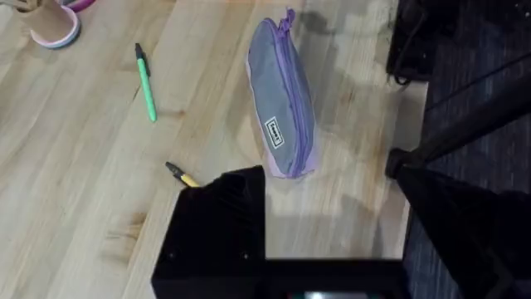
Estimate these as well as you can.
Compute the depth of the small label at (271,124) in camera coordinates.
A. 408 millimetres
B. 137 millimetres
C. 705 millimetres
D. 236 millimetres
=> A
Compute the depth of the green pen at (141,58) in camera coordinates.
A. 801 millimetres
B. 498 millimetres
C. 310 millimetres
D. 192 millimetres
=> B
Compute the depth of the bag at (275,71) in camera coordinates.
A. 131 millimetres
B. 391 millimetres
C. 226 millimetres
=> B
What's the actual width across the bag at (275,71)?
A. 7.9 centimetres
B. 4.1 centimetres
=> A
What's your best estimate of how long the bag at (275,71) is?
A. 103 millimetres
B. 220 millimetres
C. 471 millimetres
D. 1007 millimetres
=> B
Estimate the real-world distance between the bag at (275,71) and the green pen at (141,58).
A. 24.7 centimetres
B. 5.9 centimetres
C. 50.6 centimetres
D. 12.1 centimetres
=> A
